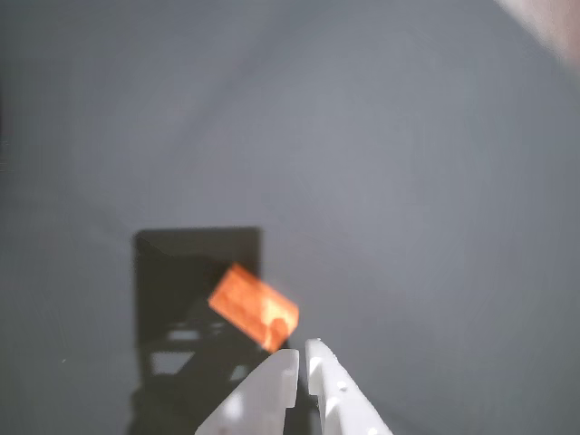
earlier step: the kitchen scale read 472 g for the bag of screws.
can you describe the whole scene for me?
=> it's a blurry close view of a mostly empty dark grey surface with a black rectangular patch on it. a small orange block sits at the edge of that patch, and two light-coloured gripper fingers reach in from the bottom. there's also something pale and pinkish in the top right corner.
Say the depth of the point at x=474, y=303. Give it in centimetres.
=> 12.3
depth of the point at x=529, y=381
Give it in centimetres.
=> 12.2
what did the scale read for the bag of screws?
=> 472 g
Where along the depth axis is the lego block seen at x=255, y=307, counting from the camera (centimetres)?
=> 13.1
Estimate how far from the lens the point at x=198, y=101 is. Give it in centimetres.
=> 13.0
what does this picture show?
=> a small orange block on a dark grey surface, partly over a black patch, with the pale tips of a gripper just below it.
